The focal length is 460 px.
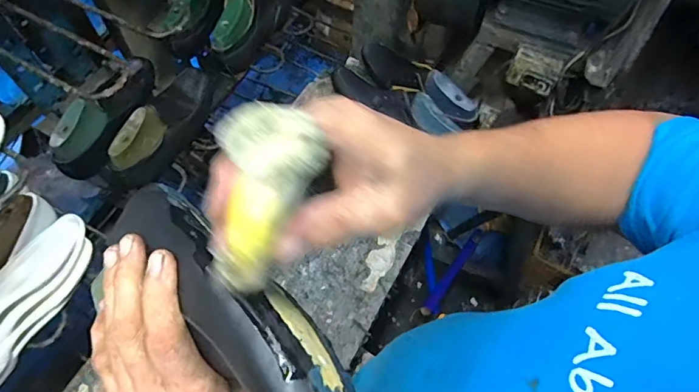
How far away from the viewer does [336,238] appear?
23.4 centimetres

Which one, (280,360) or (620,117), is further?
(620,117)

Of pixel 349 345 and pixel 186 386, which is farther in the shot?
pixel 349 345

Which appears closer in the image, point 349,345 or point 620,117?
point 620,117

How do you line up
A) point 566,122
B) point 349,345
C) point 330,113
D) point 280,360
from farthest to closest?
point 349,345
point 566,122
point 330,113
point 280,360

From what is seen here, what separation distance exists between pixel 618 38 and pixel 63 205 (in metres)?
1.546

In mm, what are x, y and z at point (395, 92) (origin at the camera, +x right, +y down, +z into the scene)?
(81, -180, 801)

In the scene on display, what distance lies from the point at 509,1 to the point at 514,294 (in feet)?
2.802

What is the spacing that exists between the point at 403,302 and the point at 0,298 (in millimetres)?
1011

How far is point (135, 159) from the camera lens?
0.746 m

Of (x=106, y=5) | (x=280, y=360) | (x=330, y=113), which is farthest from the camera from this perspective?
(x=106, y=5)

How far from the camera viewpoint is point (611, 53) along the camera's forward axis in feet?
2.520

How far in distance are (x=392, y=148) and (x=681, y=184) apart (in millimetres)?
216

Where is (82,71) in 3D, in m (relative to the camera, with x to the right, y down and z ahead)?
(-0.521, -0.242, 0.901)

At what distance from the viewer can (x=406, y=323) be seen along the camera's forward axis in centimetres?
137.9

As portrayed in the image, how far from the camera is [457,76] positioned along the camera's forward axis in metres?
0.904

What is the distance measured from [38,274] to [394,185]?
63.6cm

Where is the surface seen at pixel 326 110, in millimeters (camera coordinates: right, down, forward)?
(-12, -45, 239)

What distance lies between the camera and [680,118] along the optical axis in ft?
1.208

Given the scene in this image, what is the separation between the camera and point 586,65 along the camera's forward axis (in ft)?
2.583

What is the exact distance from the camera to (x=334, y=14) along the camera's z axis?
1624 millimetres

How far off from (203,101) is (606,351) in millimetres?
763

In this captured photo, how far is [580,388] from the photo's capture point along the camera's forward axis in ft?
0.775
